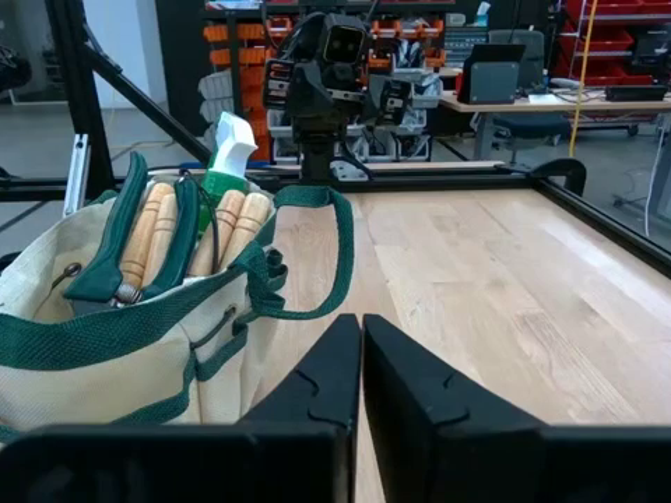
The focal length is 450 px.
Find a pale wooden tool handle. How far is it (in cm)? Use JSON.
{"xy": [165, 222], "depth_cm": 26.9}
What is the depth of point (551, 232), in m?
0.590
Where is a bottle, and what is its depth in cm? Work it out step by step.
Location: (224, 176)
Endpoints: (206, 173), (247, 184)
Apparent size = √((247 − 206)² + (184 − 173)²) = 42 px
True size ≈ 3.1 cm
Depth = focal length × true size / apparent size = 450 × 3.1 / 42 = 33.2 cm
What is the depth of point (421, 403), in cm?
6.2
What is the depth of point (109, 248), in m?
0.244
